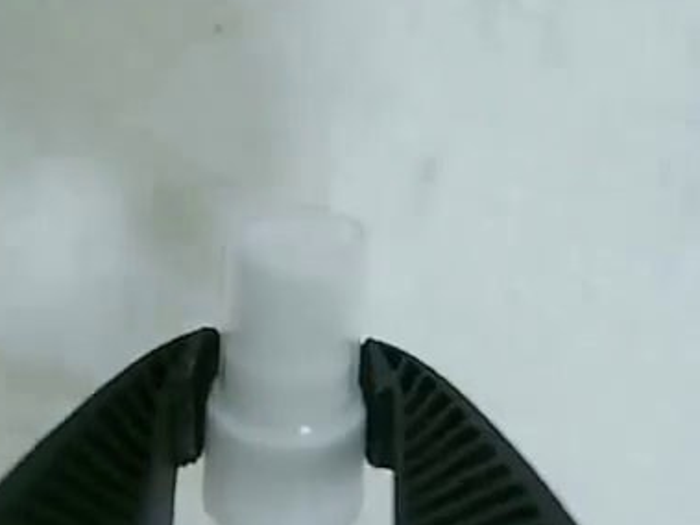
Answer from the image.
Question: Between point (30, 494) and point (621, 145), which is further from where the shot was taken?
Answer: point (621, 145)

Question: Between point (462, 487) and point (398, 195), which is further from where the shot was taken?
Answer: point (398, 195)

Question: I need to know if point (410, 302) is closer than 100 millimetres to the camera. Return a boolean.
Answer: false

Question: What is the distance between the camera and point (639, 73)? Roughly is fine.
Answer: approximately 145 millimetres

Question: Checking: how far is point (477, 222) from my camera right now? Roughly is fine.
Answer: approximately 157 millimetres

